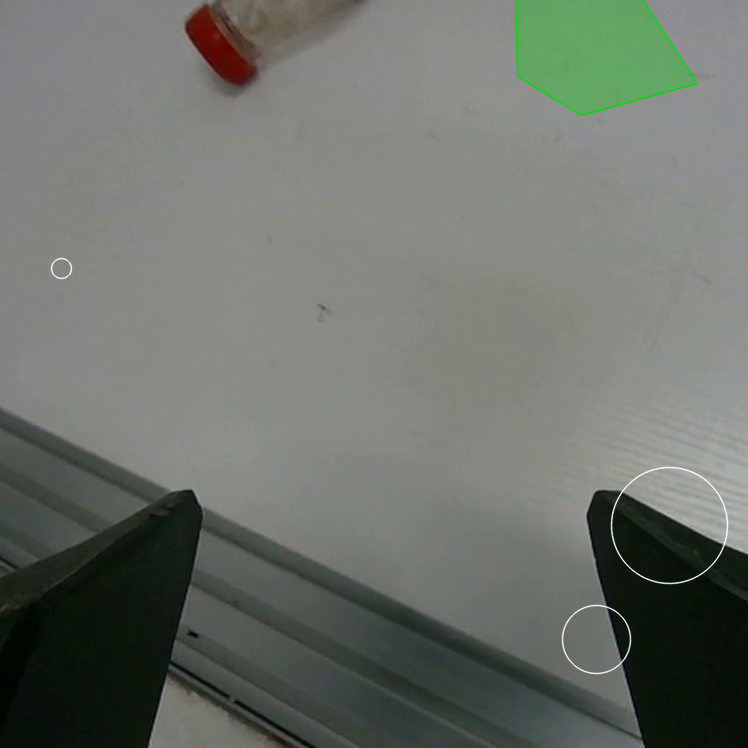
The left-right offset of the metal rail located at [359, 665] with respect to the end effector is 1.6 cm to the left.
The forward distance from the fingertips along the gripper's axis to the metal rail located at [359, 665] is 2.6 cm.
